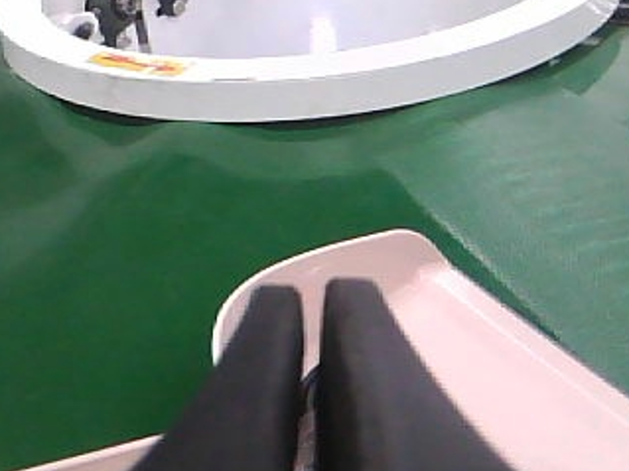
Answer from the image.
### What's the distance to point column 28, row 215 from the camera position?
60.2 centimeters.

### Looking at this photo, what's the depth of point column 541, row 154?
59.9 centimeters.

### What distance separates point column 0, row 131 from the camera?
70.5 centimeters.

